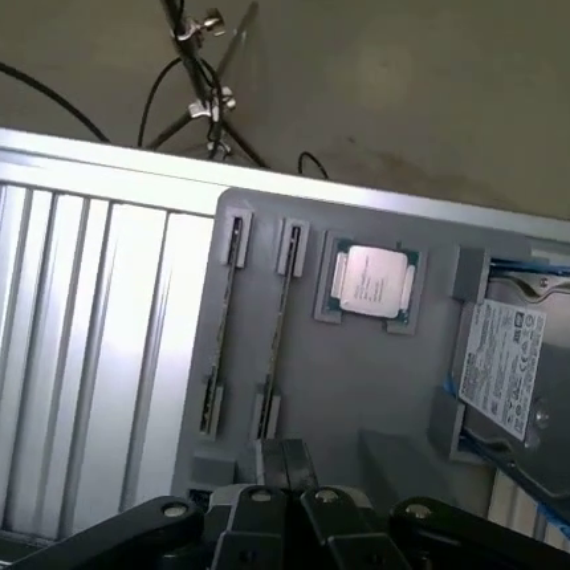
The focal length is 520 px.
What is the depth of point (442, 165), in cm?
121.2
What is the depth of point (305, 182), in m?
0.35
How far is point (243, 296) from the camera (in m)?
0.34
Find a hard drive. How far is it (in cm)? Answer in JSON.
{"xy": [544, 377], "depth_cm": 23.7}
